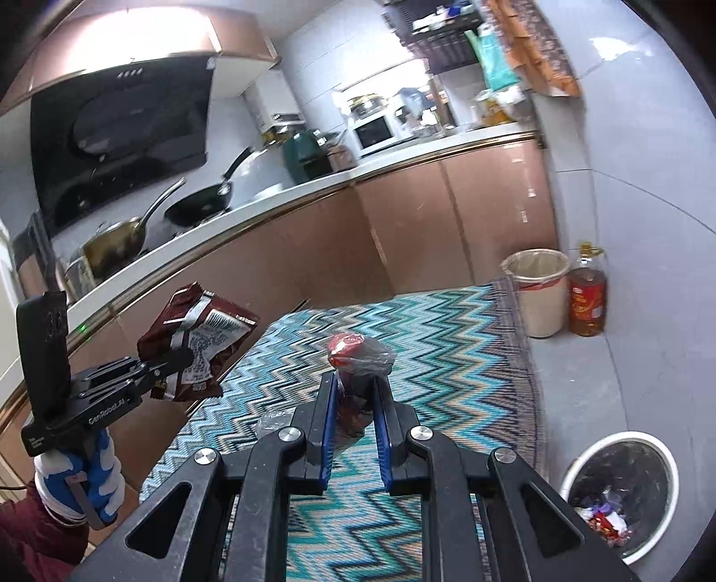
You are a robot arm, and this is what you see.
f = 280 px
how far away is point 480,170 from the camera in this shot
(in mm) Reply in plain English. Answer: The range from the camera to point 480,170 is 953 millimeters.
Work out how far point 236,318 is from the camera's viewpoint. (in mm) Reply in plain English. Answer: From where the picture was taken, point 236,318 is about 223 millimeters away.
am i right that point 398,332 is further from camera than point 470,247 Answer: No
Which has more distance from the camera: point 181,292 or point 221,469? Reply in plain English. Answer: Of the pair point 221,469 and point 181,292, the one farther out is point 181,292.
Determine the distance from point 181,292 to point 209,387. (in mm) Reply in plain English. Answer: Point 181,292 and point 209,387 are 89 millimeters apart.
Find out if point 209,387 is farther than 400 millimeters from the camera Answer: No
How far is point 398,332 located from point 480,170 in mm? Reply in plain English. Answer: distance from point 398,332 to point 480,170 is roughly 908 millimeters
How far do you reckon point 221,469 is from point 236,318 in mm? Reply in plain English. Answer: From point 221,469 to point 236,318 it is 177 millimeters.
